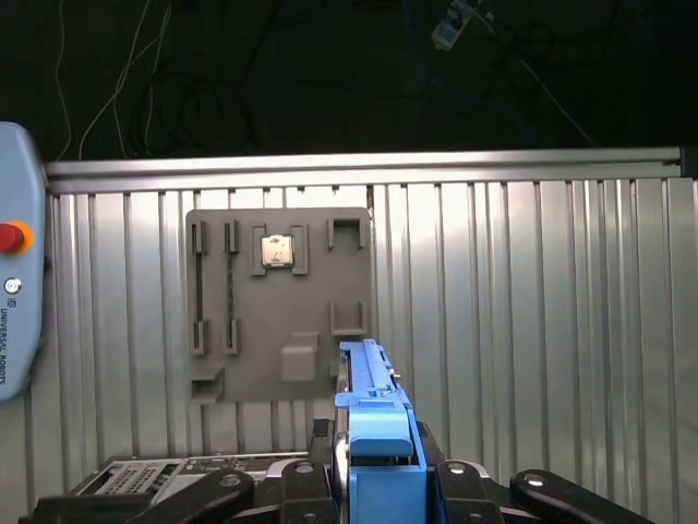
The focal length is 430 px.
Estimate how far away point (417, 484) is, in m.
0.11
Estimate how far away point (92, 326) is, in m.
0.48
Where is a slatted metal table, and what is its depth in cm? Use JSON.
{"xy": [524, 326], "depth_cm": 50.4}
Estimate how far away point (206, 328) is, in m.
0.47
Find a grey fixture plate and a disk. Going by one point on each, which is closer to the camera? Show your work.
Grey fixture plate: pixel (279, 306), depth ≈ 48.5 cm
Disk: pixel (369, 406), depth ≈ 12.7 cm
Depths: 12.7 < 48.5
Closer to the camera: disk
